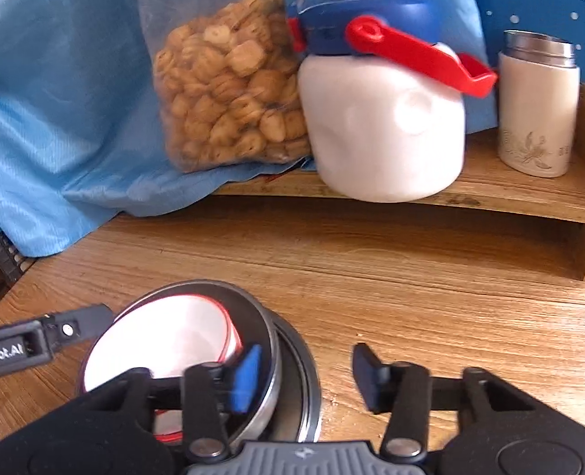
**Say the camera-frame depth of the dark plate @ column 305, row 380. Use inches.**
around 6.4 inches

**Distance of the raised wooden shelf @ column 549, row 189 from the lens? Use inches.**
around 7.5 inches

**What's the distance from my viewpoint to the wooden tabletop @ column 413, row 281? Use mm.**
around 241 millimetres

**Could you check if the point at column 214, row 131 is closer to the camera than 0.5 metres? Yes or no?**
yes

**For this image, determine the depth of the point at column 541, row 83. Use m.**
around 0.165 metres

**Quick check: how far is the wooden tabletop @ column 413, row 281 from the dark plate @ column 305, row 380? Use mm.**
around 123 millimetres

